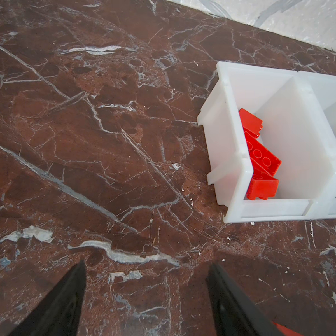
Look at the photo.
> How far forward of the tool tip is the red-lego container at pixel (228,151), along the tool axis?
14.1 centimeters
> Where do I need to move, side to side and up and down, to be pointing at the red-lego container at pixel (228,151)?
Right: 9.7 centimeters / up: 0.4 centimeters
